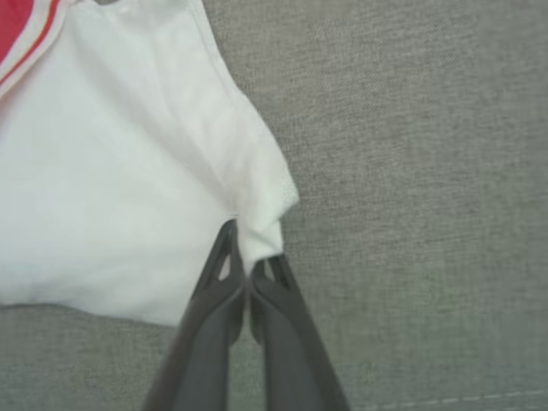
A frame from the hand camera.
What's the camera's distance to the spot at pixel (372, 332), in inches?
5.7
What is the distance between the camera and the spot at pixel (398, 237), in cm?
14.7
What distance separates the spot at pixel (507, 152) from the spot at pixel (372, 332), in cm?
8.3
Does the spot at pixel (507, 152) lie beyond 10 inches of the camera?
nope
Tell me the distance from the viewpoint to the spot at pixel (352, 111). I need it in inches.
5.9
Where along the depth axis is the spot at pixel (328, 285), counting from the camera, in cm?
14.7
